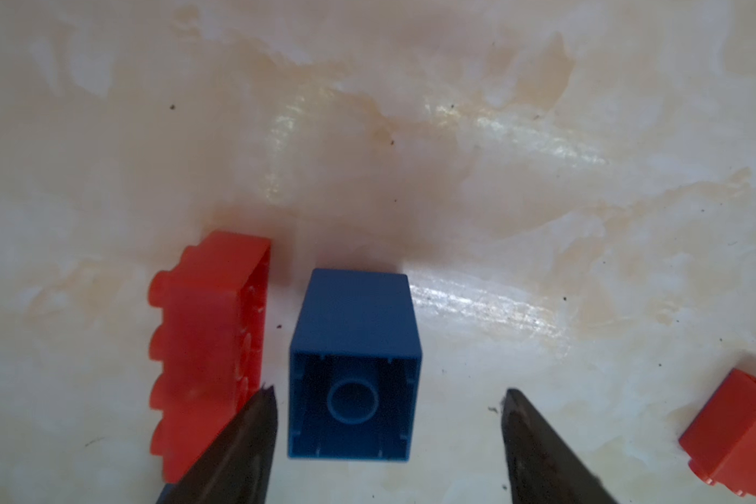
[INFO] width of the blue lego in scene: 3cm
